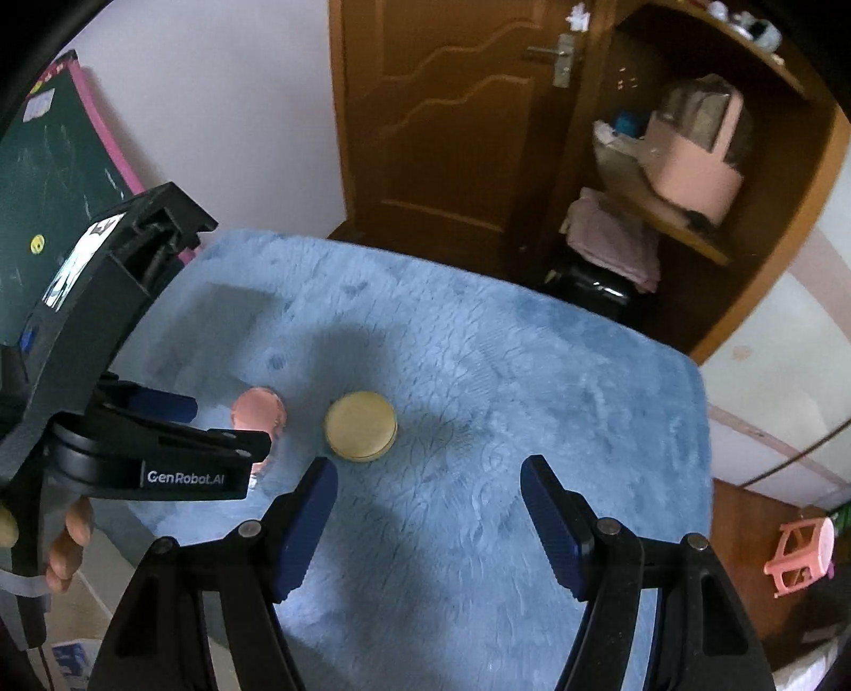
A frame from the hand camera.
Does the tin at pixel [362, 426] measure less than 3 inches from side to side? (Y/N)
Y
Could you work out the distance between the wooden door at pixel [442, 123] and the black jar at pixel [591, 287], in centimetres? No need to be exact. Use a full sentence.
distance from the wooden door at pixel [442, 123] to the black jar at pixel [591, 287] is roughly 74 centimetres
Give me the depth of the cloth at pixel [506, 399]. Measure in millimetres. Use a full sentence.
The z-distance from the camera to the cloth at pixel [506, 399] is 258 millimetres.
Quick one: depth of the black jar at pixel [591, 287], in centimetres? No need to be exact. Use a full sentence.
The camera is separated from the black jar at pixel [591, 287] by 77 centimetres.
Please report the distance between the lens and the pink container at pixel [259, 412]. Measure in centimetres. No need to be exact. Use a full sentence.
The camera is separated from the pink container at pixel [259, 412] by 23 centimetres.
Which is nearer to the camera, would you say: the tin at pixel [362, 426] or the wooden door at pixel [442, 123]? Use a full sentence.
Between the wooden door at pixel [442, 123] and the tin at pixel [362, 426], the nearer to the camera turns out to be the tin.
